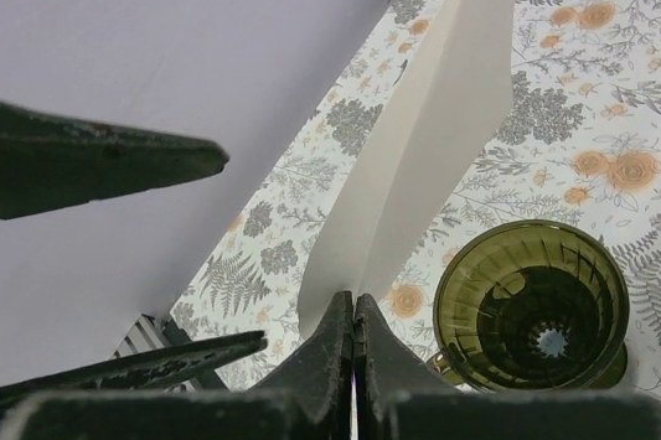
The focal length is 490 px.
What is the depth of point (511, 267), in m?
0.307
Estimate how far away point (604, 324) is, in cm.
26.0
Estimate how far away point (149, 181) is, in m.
0.129
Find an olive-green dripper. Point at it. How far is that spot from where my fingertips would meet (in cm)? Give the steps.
Where the fingertips would meet: pixel (353, 305), depth ≈ 14.9 cm
Olive-green dripper: pixel (531, 303), depth ≈ 32.3 cm
Forward = object depth - fingertip depth = 32.3 - 14.9 = 17.4 cm
Right of the fingertips ≈ 11.6 cm
Down from the fingertips ≈ 1.9 cm
Distance = √(forward² + right² + down²) = √(17.4² + 11.6² + 1.9²) = 21.0 cm
